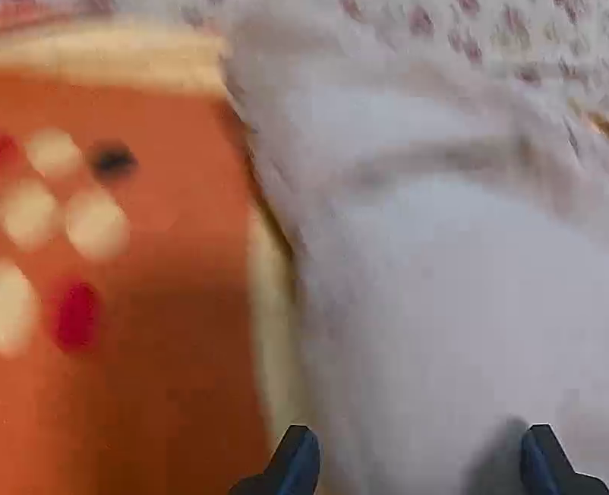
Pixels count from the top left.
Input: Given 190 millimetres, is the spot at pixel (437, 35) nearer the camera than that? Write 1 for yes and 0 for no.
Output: 0
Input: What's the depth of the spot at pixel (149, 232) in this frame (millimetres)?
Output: 226
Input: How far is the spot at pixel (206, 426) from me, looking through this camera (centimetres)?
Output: 17.0
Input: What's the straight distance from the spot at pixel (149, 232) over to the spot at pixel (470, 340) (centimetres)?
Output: 16.1
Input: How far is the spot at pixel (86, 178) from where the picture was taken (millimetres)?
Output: 240
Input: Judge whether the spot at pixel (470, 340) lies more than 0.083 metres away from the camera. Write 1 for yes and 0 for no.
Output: 1
